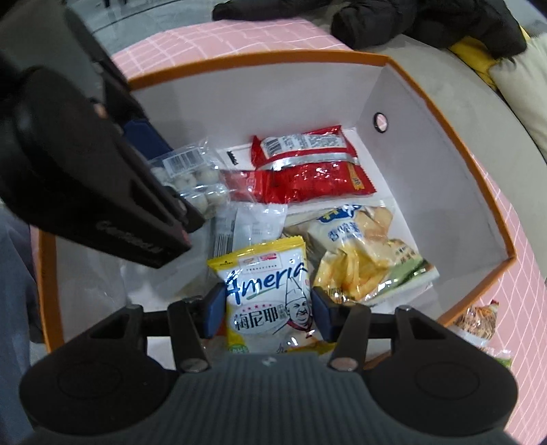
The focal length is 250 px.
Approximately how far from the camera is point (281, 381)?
0.05m

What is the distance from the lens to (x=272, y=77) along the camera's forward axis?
0.598 ft

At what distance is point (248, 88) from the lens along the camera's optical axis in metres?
0.19

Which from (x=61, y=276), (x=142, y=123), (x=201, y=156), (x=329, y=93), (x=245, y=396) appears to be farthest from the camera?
(x=329, y=93)

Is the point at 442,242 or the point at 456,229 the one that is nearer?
the point at 456,229

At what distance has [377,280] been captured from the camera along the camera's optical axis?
162 mm

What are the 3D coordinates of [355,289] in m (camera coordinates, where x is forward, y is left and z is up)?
(0.163, -0.057, -0.039)

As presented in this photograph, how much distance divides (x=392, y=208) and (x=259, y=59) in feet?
0.64

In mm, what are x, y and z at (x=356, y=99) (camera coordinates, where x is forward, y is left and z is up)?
(234, -90, 139)

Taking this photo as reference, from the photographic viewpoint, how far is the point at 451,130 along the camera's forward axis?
0.16 meters

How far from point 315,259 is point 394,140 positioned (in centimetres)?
15.7

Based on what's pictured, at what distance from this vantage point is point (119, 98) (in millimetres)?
109

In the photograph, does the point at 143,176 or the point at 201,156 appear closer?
the point at 143,176

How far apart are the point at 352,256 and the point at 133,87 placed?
19.4 cm

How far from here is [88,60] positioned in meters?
0.08

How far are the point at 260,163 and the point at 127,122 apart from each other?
5.31 inches

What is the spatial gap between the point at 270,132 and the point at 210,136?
0.207 ft

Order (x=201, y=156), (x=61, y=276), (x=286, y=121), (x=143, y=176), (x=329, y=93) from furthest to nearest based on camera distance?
(x=286, y=121) → (x=329, y=93) → (x=201, y=156) → (x=61, y=276) → (x=143, y=176)

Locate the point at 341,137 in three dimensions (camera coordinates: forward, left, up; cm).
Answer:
(25.3, -7.6, 9.9)

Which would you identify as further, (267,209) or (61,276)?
(267,209)

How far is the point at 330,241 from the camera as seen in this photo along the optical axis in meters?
0.17

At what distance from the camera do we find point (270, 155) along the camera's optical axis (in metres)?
0.23

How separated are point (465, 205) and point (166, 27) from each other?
1.61 meters
